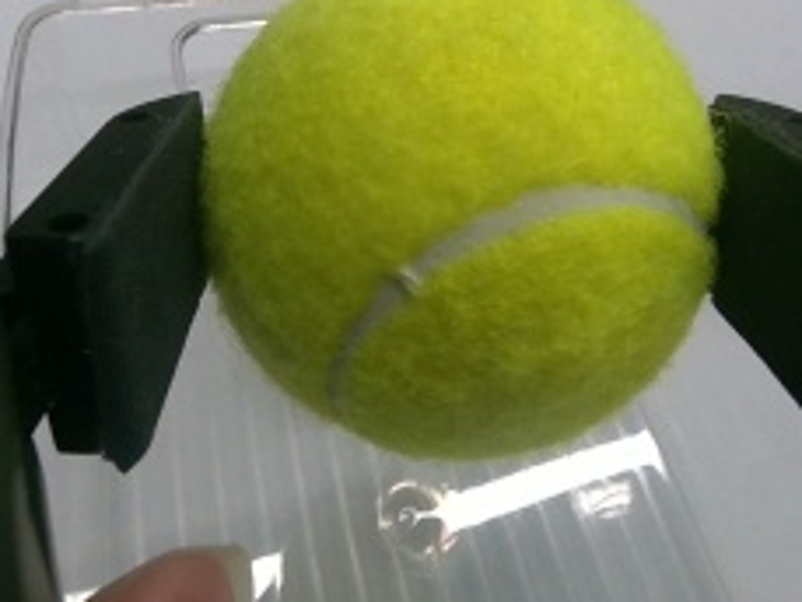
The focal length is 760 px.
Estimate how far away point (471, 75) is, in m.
0.068
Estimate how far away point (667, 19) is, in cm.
34.8
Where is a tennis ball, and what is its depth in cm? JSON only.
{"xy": [460, 173], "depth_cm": 6.6}
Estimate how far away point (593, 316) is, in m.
0.071
